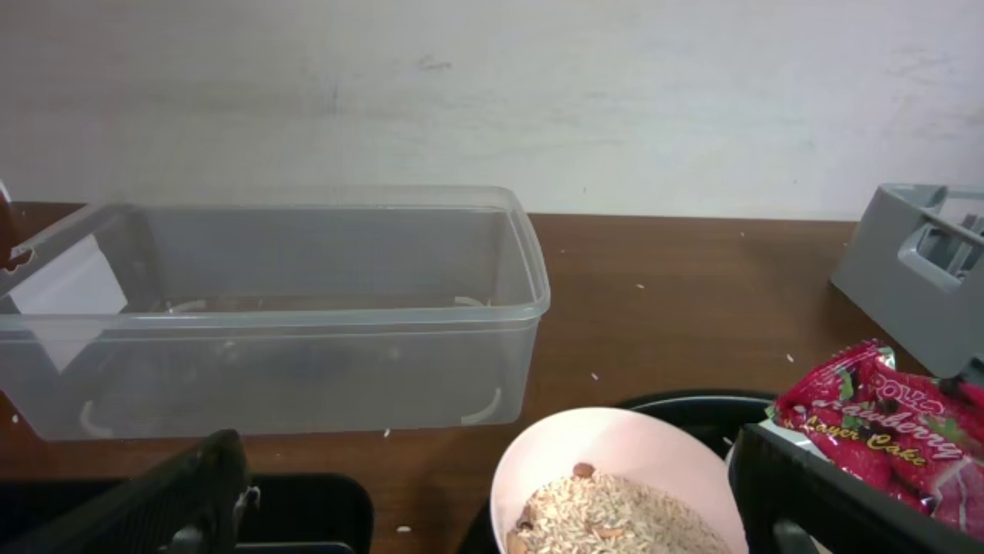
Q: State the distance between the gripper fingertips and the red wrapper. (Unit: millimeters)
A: ~174 mm
